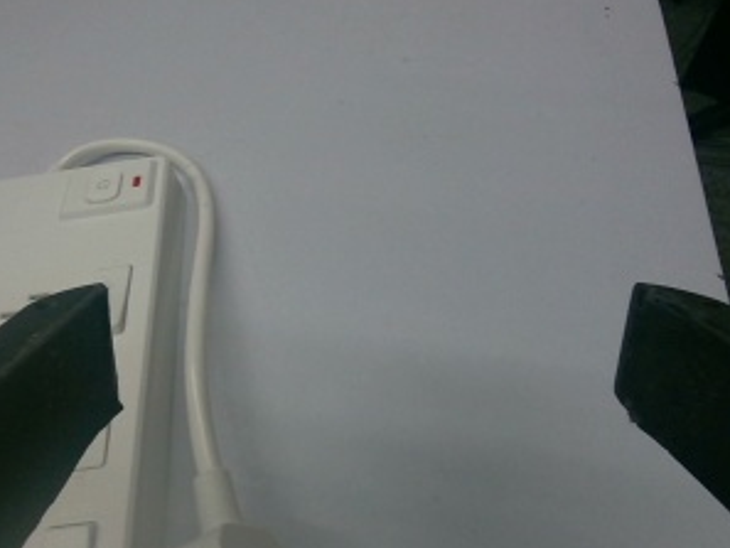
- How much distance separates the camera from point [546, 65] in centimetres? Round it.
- 30 cm
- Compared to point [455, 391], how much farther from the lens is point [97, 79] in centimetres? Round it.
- 13 cm
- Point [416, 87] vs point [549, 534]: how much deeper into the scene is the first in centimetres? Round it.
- 13 cm
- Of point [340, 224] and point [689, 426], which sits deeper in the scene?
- point [340, 224]
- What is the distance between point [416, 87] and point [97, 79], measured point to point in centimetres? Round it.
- 19 cm
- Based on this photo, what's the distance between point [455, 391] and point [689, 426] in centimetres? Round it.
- 11 cm
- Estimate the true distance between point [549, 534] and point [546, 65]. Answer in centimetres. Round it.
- 24 cm
